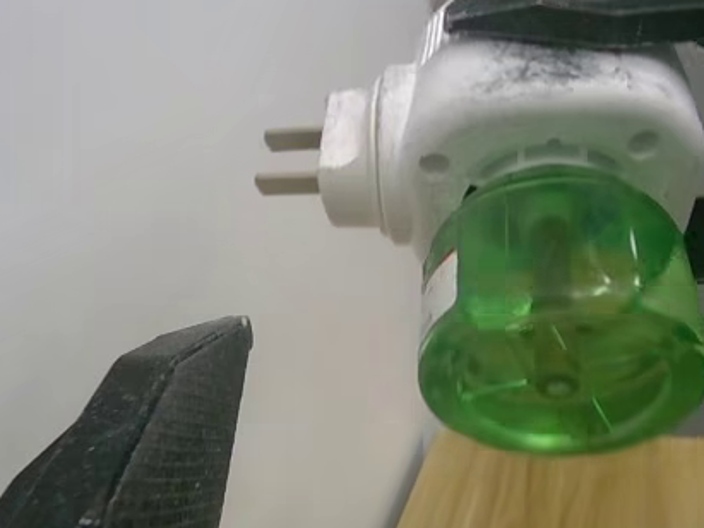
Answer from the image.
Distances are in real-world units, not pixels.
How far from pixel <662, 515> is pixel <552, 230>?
Straight line: 16.0 in.
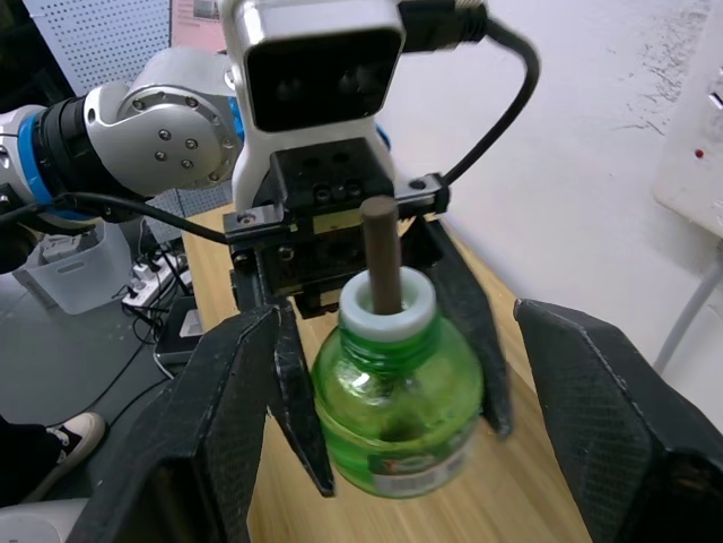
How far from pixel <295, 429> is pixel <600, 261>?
Straight line: 13.1 in.
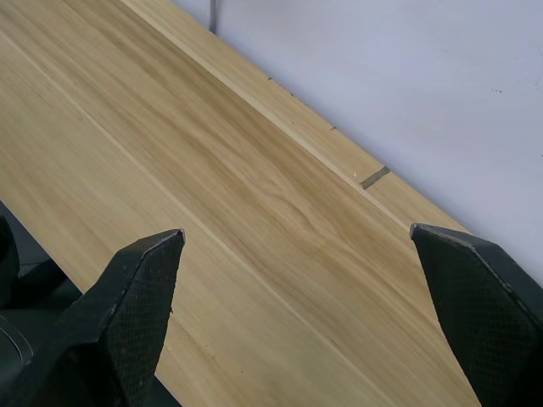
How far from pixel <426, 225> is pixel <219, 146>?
Straight line: 9.6 in.
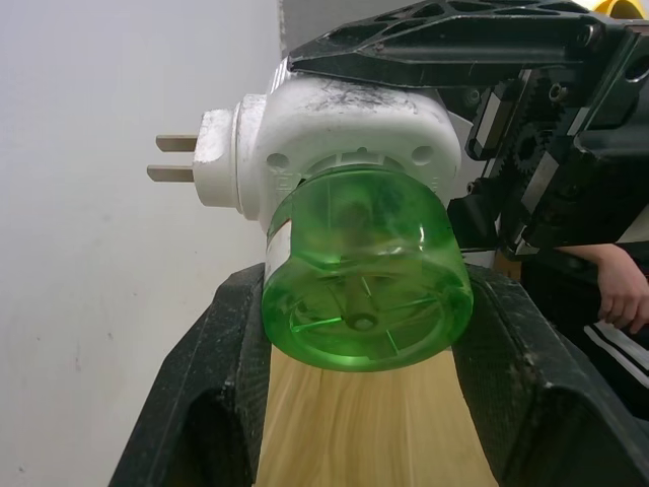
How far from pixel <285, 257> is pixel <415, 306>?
Straight line: 1.0 in.
